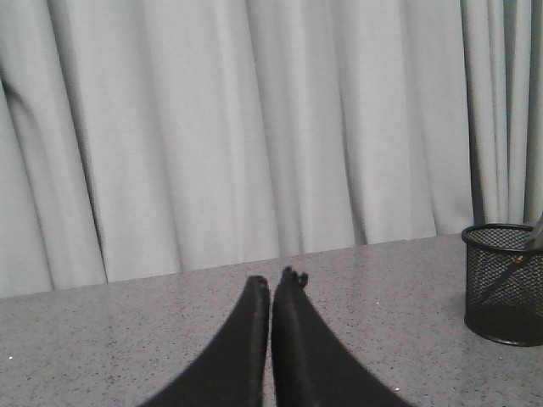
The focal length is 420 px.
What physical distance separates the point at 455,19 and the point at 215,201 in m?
0.499

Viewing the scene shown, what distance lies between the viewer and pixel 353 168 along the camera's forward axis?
70.3 centimetres

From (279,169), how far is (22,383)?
1.393 feet

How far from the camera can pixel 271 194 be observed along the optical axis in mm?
647

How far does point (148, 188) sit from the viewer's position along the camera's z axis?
0.592 meters

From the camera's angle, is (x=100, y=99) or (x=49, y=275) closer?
(x=100, y=99)

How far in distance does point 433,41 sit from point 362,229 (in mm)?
340

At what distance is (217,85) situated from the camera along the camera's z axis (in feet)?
1.957

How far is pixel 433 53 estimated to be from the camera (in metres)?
0.716

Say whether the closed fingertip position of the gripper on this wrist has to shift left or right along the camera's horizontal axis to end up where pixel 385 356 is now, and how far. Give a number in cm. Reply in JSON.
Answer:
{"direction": "right", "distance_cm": 10.9}

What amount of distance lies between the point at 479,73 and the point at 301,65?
13.22 inches

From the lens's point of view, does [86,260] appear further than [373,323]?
Yes

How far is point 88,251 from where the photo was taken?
0.587 m

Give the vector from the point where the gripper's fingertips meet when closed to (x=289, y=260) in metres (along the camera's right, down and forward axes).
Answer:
(0.028, 0.084, 0.541)

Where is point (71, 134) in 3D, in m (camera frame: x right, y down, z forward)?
(-0.258, -0.067, 0.543)

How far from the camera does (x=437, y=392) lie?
0.349 m

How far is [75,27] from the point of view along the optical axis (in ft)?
1.741

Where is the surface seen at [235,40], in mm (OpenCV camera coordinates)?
(-51, -203, 581)

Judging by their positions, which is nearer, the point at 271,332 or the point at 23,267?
the point at 271,332

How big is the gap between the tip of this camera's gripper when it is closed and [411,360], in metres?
0.332

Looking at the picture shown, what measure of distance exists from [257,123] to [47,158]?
281mm

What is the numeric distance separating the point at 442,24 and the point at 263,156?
1.255ft

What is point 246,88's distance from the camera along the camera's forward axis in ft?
1.959

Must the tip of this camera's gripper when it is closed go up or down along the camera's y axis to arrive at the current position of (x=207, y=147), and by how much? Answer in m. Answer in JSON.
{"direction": "up", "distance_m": 0.090}

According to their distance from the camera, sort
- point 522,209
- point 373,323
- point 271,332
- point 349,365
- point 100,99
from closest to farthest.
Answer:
point 349,365 < point 271,332 < point 373,323 < point 100,99 < point 522,209

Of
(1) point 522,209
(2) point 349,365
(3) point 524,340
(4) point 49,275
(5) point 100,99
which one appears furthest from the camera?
(1) point 522,209

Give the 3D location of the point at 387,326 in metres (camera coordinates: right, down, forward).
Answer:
(0.124, 0.151, 0.454)
